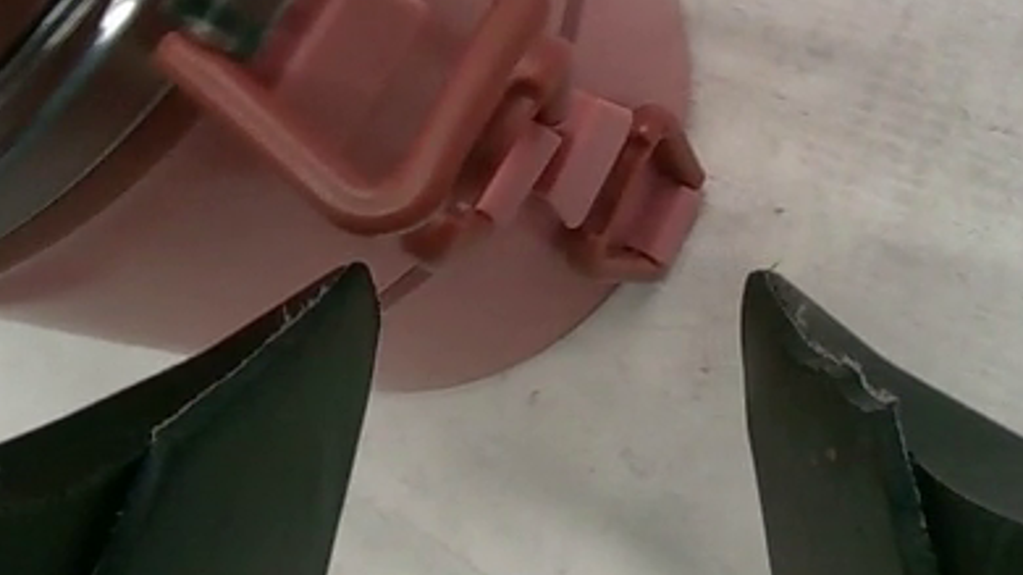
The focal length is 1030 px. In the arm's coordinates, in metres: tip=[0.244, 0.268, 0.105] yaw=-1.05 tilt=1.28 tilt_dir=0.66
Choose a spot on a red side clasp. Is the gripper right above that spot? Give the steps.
Red side clasp: at (615, 185)
Where the gripper would land: (555, 297)
Gap right in the picture ≈ -0.011 m (measured in the arm's xy plane; from this camera angle, the point appears right of the landing spot)
Gap up in the picture ≈ 0.036 m
Picture right, in the arm's axes = (cos(yaw), sin(yaw)) = (cos(-1.05), sin(-1.05)) = (0.498, -0.867)
Picture up, in the arm's axes = (-sin(yaw), cos(yaw)) = (0.867, 0.498)
Move = gap right × picture right + gap up × picture up = -0.011 × (0.498, -0.867) + 0.036 × (0.867, 0.498) = (0.026, 0.027) m
New position = tip + move = (0.244, 0.268) + (0.026, 0.027) = (0.270, 0.295) m
Distance to move = √(0.026² + 0.027²) = 0.037 m
Lined up (within 0.02 m)? 0.037 ≥ 0.02, so no
